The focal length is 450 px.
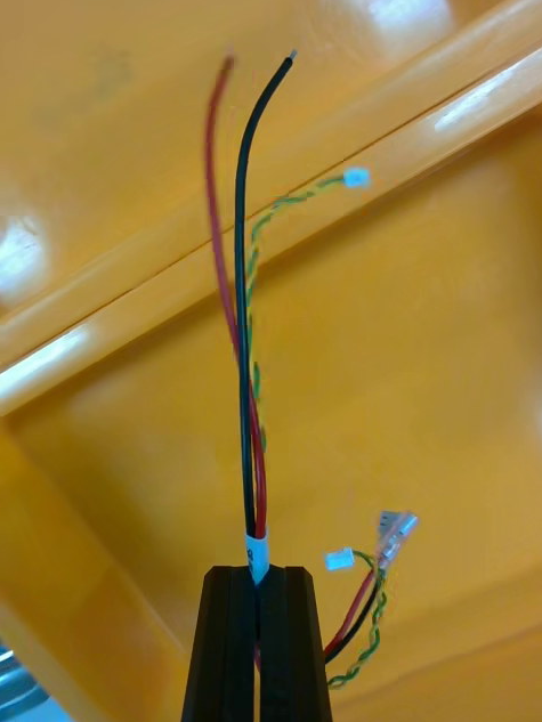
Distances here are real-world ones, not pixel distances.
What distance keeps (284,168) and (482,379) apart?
0.15m

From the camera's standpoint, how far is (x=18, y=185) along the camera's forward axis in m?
0.20

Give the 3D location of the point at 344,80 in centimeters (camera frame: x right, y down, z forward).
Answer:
(3.1, -12.0, 19.2)

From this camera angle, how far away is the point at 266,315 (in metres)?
0.22

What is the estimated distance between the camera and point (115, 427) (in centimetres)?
23.7

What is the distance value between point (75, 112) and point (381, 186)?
0.14 metres

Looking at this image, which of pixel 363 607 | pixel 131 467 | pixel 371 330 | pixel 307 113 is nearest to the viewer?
pixel 307 113

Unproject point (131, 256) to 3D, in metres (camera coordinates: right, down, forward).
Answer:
(-0.047, -0.035, 0.151)

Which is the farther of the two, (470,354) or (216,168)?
(470,354)

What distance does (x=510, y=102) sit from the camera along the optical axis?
137mm

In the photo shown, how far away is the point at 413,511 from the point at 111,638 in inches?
6.97

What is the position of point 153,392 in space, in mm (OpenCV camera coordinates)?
(-61, 17, 232)

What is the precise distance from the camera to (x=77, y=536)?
24.4 cm

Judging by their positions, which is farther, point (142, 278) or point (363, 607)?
point (363, 607)

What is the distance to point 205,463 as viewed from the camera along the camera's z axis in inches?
9.56

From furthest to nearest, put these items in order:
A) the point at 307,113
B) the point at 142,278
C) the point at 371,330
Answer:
1. the point at 371,330
2. the point at 307,113
3. the point at 142,278

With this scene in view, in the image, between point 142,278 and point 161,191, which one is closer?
point 142,278

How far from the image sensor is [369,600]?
0.27m

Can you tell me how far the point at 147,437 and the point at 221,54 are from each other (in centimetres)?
18.4

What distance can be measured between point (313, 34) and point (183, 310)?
13.3 centimetres

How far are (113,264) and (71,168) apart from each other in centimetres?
8.4

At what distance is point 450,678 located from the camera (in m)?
0.28

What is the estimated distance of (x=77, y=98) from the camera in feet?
0.64
